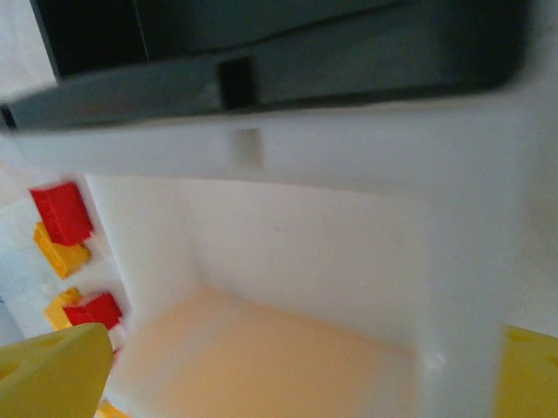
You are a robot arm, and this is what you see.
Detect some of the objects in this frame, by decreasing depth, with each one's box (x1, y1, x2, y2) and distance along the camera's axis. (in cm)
1. yellow toy block: [44, 287, 81, 330], 34.6 cm
2. red toy block: [63, 293, 122, 330], 30.3 cm
3. yellow toy block: [33, 222, 91, 279], 29.5 cm
4. red toy block: [30, 182, 93, 246], 27.5 cm

